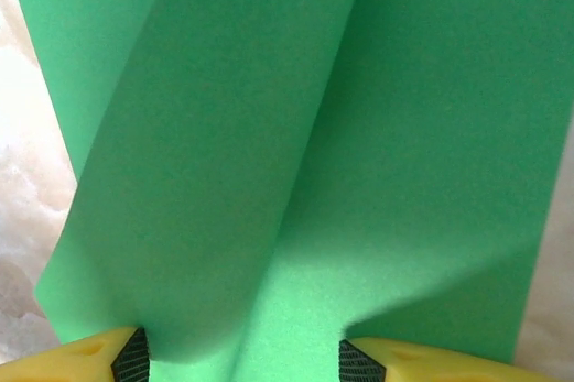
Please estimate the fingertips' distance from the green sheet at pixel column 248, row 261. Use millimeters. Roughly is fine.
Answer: ~22 millimeters
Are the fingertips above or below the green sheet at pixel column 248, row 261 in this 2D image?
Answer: below
